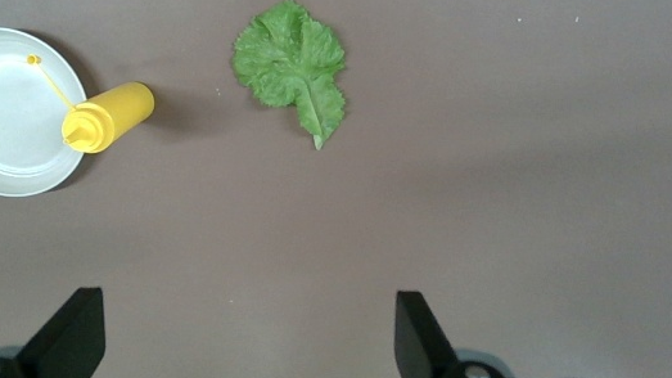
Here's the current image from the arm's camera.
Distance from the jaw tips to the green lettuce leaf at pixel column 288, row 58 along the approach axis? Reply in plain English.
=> The remaining forward travel before the fingers are even with the green lettuce leaf at pixel column 288, row 58 is 40.8 cm.
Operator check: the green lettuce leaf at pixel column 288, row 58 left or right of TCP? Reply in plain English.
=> The side of the gripper that the green lettuce leaf at pixel column 288, row 58 is on is the right.
